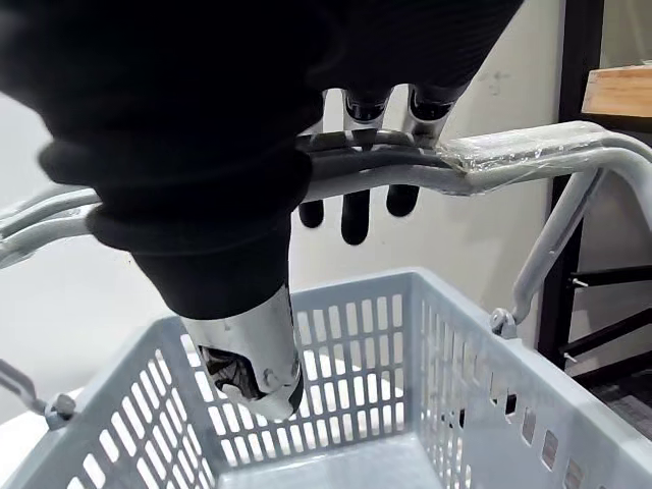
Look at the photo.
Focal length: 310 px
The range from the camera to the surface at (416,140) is 4.1 inches.
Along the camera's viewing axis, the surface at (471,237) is 26.3 inches out.
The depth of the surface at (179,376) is 11.5 inches.
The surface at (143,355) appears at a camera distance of 10.0 inches.
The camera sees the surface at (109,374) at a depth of 8.4 inches.
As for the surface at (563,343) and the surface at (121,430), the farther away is the surface at (563,343).
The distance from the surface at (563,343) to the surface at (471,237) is 14.1 inches.
